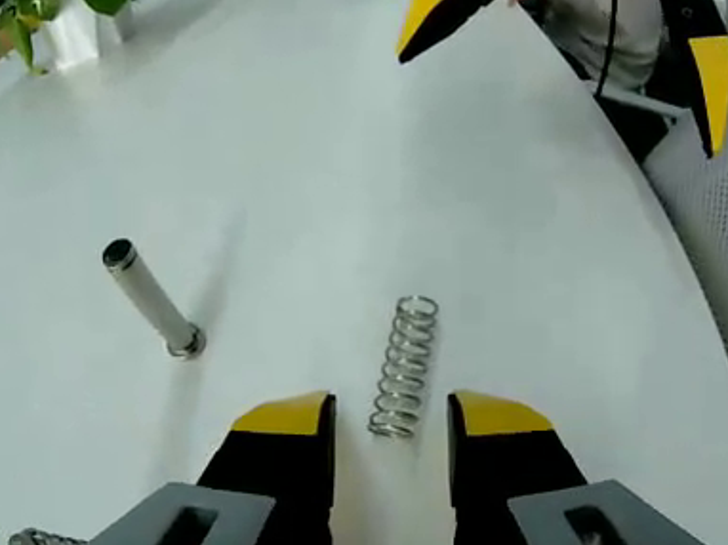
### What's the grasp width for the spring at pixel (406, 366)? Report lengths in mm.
17

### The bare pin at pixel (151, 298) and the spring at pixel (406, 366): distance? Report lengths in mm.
90

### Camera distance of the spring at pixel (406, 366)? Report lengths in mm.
132

